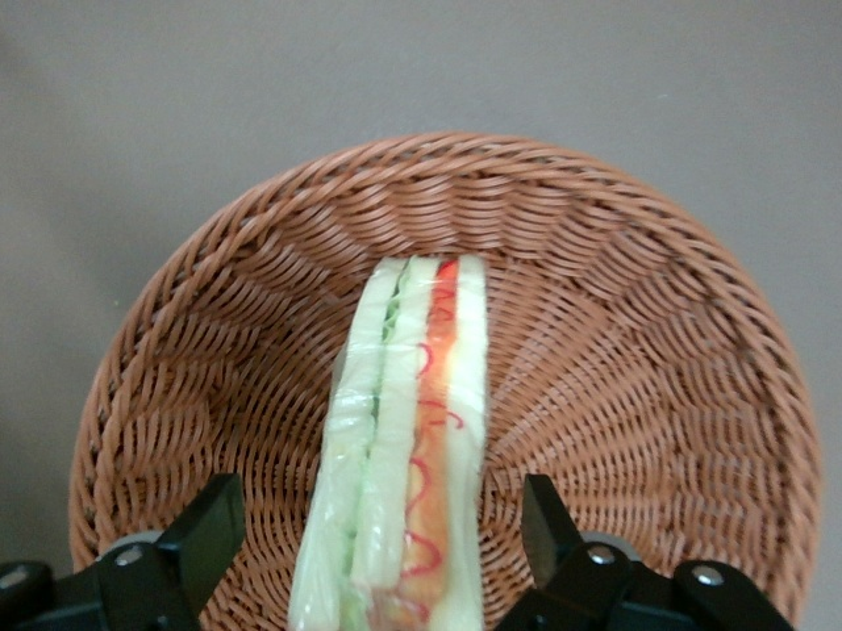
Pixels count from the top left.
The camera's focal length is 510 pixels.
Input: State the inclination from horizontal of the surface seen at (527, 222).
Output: 57°
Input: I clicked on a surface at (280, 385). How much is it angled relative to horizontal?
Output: 3°
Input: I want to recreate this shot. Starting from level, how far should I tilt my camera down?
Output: 85°
